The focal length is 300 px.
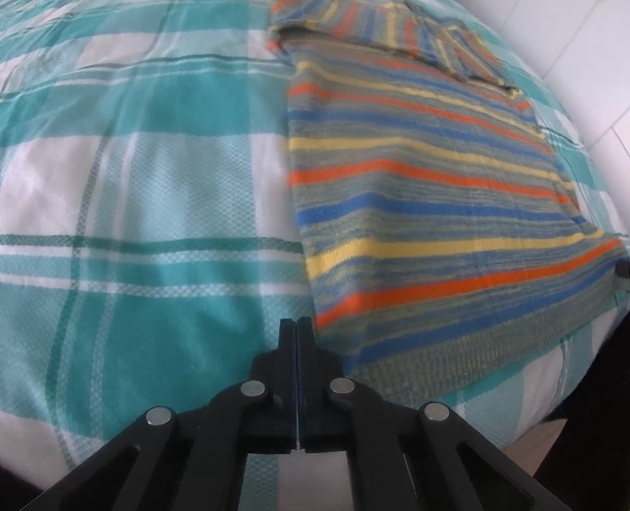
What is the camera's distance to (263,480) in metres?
0.10

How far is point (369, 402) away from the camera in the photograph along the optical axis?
72 mm

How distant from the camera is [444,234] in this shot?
0.18m

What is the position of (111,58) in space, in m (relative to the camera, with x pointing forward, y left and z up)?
(0.182, 0.179, 0.178)

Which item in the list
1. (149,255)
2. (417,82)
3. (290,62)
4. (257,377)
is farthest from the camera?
(417,82)

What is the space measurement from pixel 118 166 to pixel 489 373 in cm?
25.3

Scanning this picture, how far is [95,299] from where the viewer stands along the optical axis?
0.11 metres

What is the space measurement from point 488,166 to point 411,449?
0.24 meters

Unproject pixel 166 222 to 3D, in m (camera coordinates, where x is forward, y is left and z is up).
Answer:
(0.138, 0.074, 0.016)

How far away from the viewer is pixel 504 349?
159 millimetres

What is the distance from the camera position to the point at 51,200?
121mm

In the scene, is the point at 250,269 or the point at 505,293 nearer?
the point at 250,269

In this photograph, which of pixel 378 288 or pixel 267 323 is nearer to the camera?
pixel 267 323

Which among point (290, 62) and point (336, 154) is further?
point (290, 62)

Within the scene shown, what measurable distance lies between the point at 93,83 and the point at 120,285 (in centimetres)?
18.2

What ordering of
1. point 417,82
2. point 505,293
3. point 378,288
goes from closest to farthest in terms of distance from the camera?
point 378,288 < point 505,293 < point 417,82

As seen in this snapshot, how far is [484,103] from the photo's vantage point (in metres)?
0.28

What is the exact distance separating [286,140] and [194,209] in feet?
0.24

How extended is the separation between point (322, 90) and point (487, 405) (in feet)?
0.79

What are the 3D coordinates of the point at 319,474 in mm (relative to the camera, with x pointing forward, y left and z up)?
(109, -4, -97)

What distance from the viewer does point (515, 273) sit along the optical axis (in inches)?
7.27

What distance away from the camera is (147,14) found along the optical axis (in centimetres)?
21.9

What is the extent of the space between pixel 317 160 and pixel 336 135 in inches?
1.09
